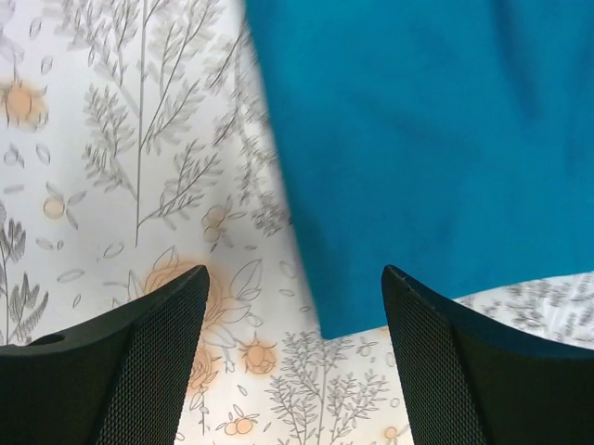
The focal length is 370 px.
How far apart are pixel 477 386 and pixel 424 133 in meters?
0.156

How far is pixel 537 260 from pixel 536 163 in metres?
0.059

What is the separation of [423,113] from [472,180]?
0.047 meters

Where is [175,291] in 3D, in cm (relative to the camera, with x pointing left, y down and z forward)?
(3.7, 2.0, 11.2)

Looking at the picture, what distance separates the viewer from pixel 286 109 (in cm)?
18.3

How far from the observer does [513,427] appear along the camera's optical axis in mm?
62

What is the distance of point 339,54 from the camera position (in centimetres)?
18.2

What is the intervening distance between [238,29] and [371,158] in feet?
0.302

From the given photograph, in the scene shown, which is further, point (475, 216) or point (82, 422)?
point (475, 216)

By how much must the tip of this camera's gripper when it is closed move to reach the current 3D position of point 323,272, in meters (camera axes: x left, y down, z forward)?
(-0.016, 0.006, 0.051)

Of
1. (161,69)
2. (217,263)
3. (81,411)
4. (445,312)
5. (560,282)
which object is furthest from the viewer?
(560,282)

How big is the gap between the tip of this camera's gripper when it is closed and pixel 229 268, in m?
0.059

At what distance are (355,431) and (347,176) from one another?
0.164 m

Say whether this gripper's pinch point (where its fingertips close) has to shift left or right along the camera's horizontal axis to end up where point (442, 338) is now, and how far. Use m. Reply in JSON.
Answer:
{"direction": "right", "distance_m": 0.037}

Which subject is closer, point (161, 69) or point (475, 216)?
point (161, 69)

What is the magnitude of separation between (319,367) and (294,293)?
51 mm

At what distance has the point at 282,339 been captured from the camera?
211mm

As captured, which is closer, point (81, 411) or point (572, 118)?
point (81, 411)

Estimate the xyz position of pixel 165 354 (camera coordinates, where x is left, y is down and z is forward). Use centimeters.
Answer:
(3.7, 3.6, 10.3)

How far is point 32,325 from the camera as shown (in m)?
0.183

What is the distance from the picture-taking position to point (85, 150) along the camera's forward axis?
17.2 cm

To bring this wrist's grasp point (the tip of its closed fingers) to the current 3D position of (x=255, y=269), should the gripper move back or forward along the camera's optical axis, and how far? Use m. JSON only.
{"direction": "forward", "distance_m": 0.051}

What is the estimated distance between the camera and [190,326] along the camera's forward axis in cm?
12.6

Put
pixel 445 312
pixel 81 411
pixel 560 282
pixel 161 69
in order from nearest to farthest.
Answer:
pixel 81 411 → pixel 445 312 → pixel 161 69 → pixel 560 282

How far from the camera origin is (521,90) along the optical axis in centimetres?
19.9

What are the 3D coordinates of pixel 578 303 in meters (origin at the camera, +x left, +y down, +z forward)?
(-0.194, 0.053, 0.249)

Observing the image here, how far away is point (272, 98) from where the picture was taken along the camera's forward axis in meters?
0.180
